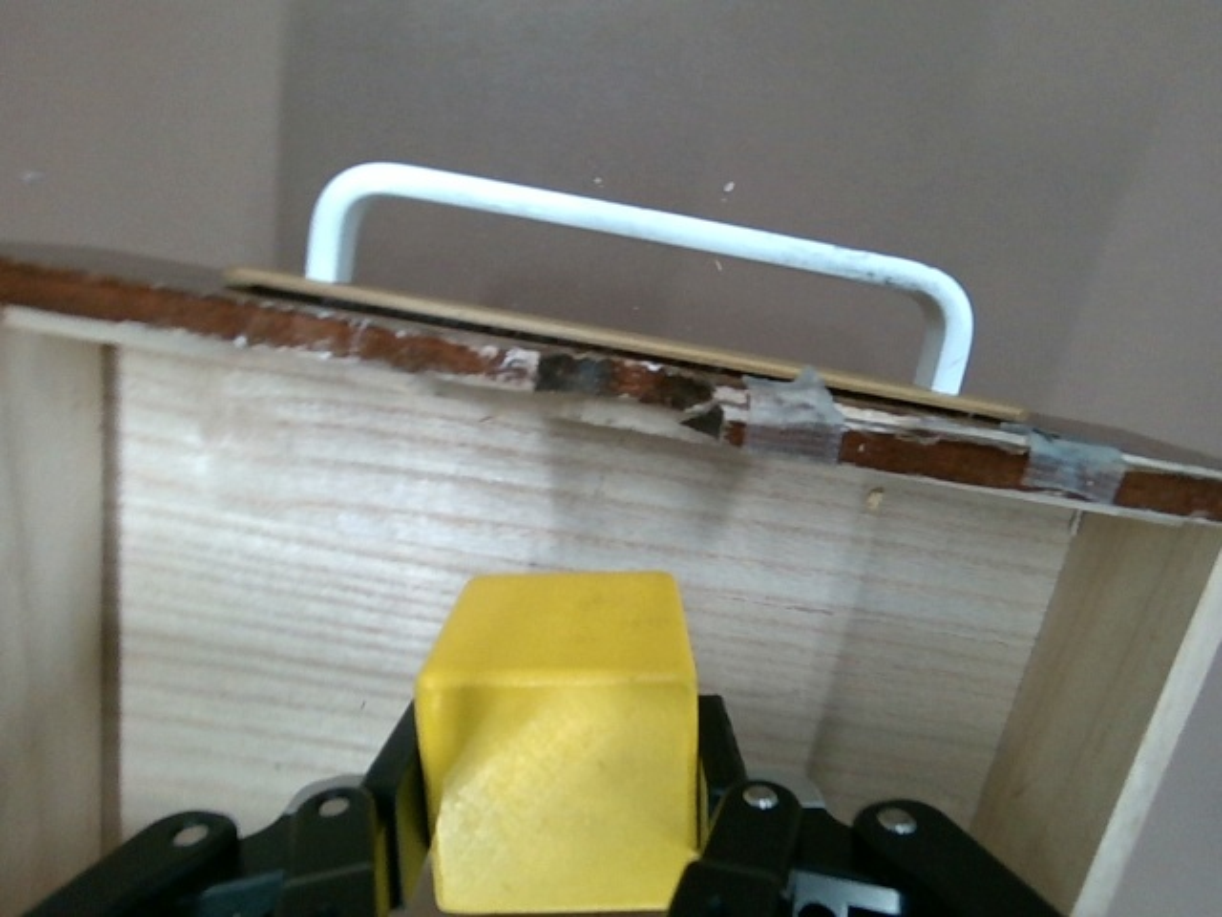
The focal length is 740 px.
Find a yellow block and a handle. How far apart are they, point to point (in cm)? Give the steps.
Yellow block: at (558, 677), depth ≈ 12.7 cm
Handle: at (350, 191), depth ≈ 17.4 cm
Offset across the image ≈ 11.4 cm
Depth offset = 17.4 - 12.7 = 4.7 cm
Total distance = √(offset across the image² + depth offset²) = √(11.4² + 4.7²) = 12.3 cm
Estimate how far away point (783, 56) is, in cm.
29.5
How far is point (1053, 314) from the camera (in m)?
0.33
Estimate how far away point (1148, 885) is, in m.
0.38
